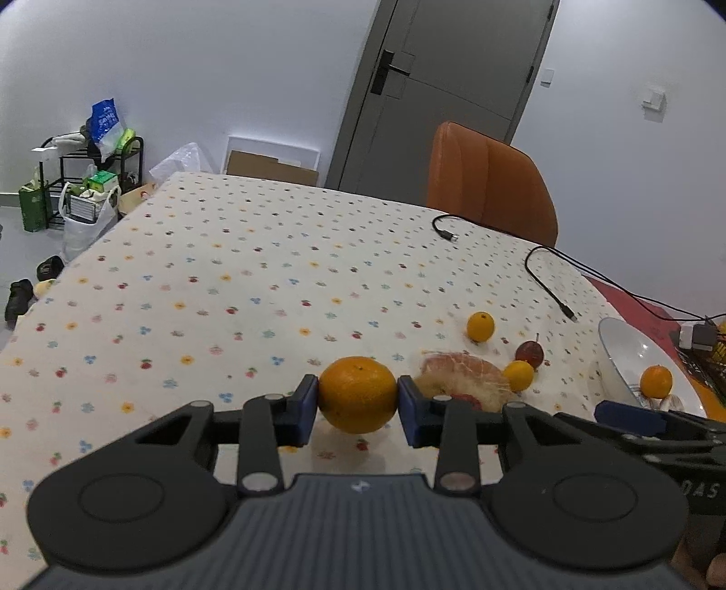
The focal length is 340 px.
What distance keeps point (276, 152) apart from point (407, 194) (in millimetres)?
709

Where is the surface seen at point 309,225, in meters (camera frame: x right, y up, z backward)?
(-0.055, 0.085, -0.361)

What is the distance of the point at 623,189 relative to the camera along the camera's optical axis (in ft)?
2.89

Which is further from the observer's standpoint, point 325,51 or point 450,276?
point 325,51

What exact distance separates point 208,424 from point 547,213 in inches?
34.95

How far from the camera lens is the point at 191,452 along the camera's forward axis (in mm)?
67

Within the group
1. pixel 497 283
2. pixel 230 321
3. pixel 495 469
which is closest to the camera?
pixel 495 469

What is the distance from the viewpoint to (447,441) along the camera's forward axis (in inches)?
3.03

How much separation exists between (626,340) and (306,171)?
1.50m

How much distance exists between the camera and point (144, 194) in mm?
1318

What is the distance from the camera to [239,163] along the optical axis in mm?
1451

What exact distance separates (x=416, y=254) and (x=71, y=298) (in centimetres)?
33.7

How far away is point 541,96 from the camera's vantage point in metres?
1.30

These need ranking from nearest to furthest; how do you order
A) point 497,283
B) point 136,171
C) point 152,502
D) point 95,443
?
point 152,502
point 95,443
point 497,283
point 136,171

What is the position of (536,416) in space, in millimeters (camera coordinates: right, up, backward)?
(52, -33, -86)

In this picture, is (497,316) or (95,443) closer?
(95,443)

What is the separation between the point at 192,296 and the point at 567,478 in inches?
9.34

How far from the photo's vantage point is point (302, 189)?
0.45 metres

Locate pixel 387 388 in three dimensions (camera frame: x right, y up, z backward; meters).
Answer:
(0.012, -0.036, -0.141)

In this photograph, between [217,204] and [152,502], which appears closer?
[152,502]

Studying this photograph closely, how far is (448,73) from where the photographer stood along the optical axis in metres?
1.34

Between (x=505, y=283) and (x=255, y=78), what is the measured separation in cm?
150.3

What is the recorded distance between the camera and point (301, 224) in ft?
1.17
